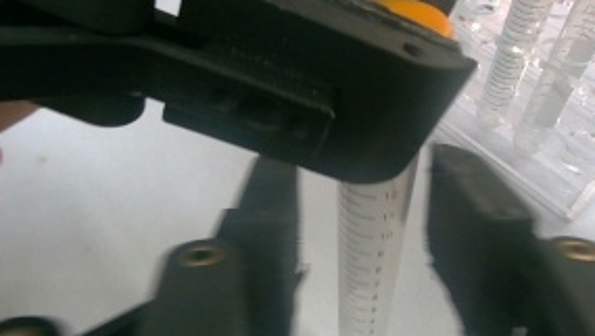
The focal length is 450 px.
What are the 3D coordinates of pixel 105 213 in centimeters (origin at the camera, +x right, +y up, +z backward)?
(-9.6, -2.3, -23.4)

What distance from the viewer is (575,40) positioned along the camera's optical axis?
0.568 ft

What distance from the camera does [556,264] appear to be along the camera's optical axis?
67 mm

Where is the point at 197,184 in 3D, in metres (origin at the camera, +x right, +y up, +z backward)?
(-0.052, -0.009, -0.242)

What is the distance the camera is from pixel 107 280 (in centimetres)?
21.1

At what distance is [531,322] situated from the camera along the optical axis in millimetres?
71

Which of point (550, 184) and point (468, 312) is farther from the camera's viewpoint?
point (550, 184)

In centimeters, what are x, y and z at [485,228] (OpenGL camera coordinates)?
(3.2, -1.0, -7.5)

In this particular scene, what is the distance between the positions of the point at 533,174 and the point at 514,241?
0.175 meters

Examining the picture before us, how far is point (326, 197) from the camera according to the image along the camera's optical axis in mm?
232

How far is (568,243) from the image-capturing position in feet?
0.237

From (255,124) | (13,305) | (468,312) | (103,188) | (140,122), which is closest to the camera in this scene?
(255,124)

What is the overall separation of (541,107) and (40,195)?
25.2 cm

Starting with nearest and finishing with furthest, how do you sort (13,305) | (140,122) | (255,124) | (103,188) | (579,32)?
(255,124) < (579,32) < (13,305) < (103,188) < (140,122)

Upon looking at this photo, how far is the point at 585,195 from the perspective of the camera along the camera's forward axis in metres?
0.198

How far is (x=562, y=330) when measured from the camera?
0.059 meters

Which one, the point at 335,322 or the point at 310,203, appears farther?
the point at 310,203

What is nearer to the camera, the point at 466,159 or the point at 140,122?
the point at 466,159

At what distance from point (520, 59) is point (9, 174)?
0.872 feet

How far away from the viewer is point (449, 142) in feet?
0.813

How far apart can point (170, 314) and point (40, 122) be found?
0.849 feet

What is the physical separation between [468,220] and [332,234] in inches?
5.45

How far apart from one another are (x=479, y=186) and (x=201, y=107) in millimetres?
55
